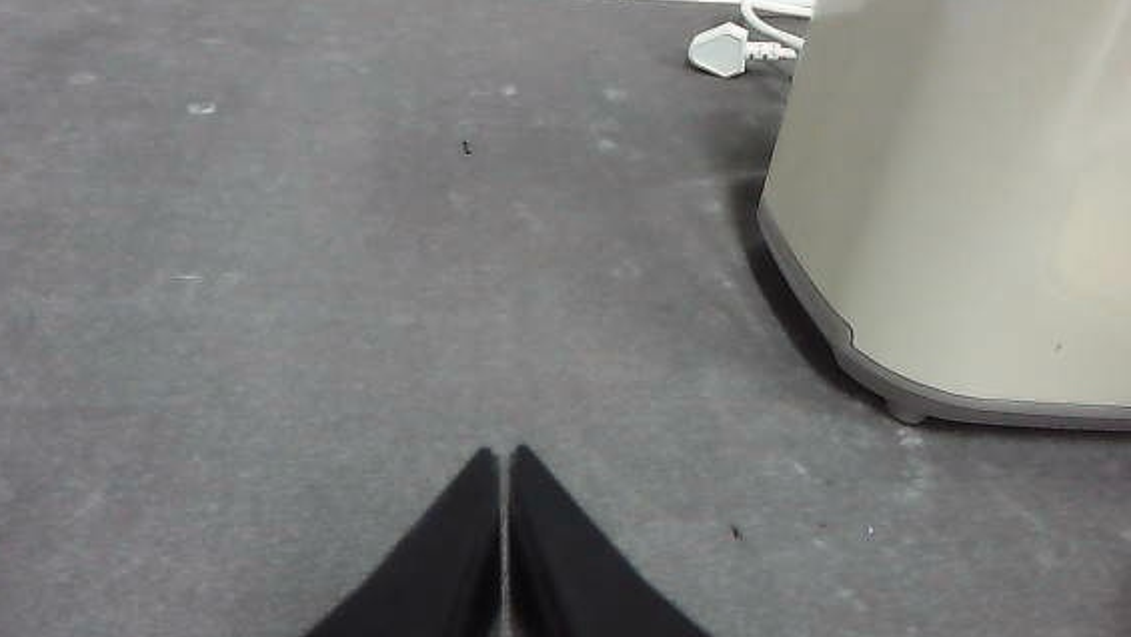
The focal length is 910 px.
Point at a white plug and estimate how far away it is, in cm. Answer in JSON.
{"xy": [723, 51], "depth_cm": 59.3}
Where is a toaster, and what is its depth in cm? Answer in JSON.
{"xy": [945, 207], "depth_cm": 27.7}
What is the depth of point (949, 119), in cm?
26.9
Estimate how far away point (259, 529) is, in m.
0.260
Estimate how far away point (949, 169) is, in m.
0.273
